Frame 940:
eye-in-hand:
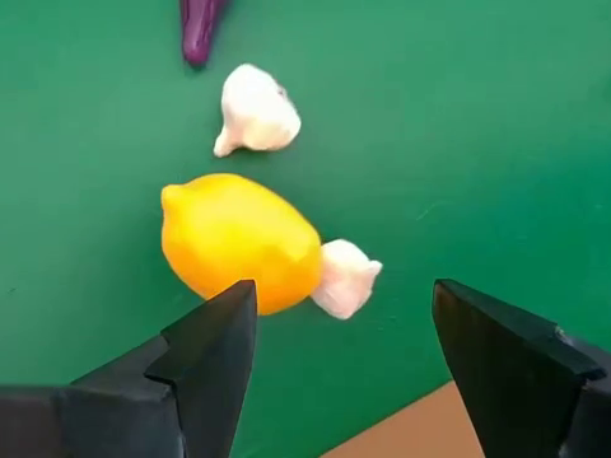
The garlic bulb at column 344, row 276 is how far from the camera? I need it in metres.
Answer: Roughly 0.185m
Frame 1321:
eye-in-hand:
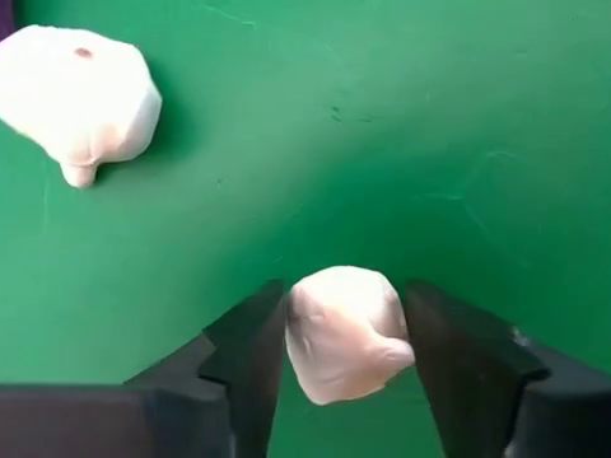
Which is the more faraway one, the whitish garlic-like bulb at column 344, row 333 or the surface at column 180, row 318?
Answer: The surface at column 180, row 318
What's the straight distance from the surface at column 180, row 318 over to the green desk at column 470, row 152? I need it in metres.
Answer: Roughly 0.095m
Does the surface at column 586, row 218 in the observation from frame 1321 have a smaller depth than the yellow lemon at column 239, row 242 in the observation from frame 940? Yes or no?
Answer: Yes
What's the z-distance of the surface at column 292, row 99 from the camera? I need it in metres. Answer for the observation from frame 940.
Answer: Roughly 0.194m
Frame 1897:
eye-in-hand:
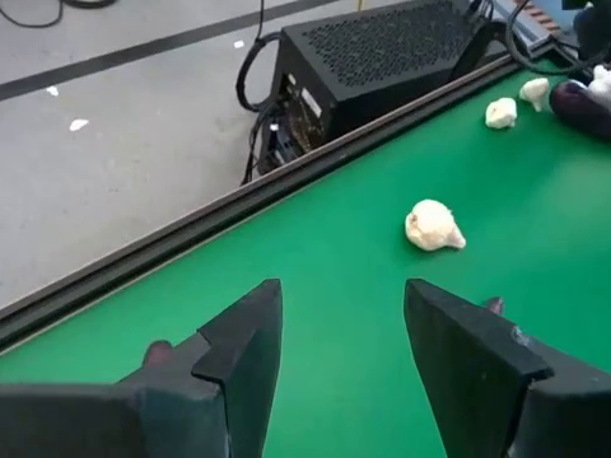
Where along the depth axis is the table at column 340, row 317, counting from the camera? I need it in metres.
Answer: Roughly 0.343m
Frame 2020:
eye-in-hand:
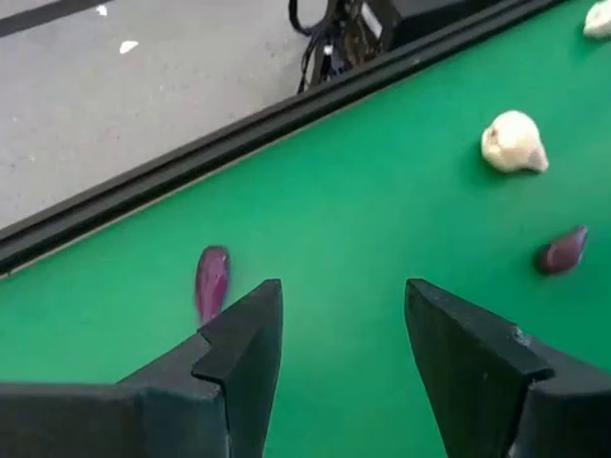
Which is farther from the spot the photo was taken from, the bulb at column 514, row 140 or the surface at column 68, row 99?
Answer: The surface at column 68, row 99
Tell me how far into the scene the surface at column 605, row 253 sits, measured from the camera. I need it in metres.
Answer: Roughly 0.337m
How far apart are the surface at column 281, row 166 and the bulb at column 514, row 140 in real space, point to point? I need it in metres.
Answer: Roughly 0.184m
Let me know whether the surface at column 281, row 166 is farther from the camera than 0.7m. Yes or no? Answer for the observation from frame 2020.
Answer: No
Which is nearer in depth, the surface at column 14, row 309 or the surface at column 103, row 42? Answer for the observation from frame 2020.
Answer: The surface at column 14, row 309
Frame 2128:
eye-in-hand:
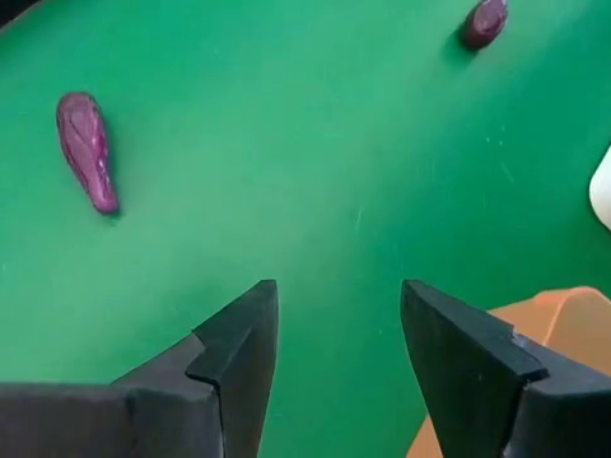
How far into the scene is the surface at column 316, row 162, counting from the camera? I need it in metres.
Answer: Roughly 0.242m
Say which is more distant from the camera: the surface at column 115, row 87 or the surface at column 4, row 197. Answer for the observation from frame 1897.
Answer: The surface at column 115, row 87
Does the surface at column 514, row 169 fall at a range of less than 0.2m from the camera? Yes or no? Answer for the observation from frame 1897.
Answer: No
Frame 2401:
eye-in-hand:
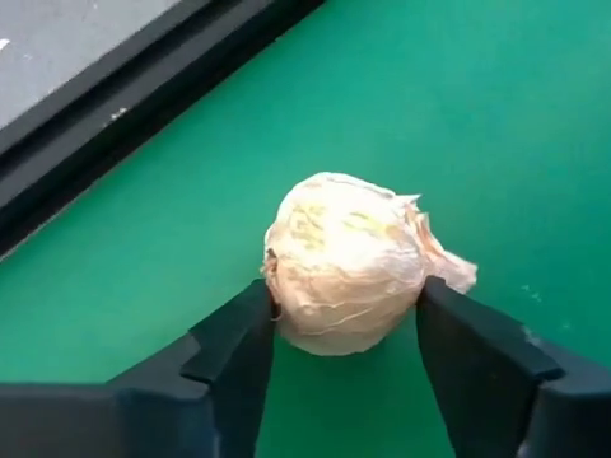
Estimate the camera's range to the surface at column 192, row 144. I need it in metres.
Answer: Roughly 0.131m
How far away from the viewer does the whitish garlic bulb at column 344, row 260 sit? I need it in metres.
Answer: Roughly 0.094m
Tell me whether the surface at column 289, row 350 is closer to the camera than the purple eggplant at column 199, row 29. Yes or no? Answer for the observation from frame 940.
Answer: No
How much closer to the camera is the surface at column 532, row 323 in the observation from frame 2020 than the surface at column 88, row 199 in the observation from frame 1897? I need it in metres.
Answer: 0.953m
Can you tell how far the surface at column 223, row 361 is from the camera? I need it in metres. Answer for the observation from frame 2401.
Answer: Roughly 0.063m
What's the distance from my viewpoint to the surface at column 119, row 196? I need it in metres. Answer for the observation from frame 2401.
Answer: Roughly 0.126m
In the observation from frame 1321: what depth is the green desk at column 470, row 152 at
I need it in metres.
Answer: Roughly 0.110m
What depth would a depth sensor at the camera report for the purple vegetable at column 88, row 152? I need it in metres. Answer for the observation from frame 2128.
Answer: Roughly 0.194m
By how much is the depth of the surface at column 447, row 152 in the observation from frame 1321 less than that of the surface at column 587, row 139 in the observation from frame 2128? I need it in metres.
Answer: 0.191m
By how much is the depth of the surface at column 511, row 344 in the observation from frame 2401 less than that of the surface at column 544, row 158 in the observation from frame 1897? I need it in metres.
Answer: 0.422m
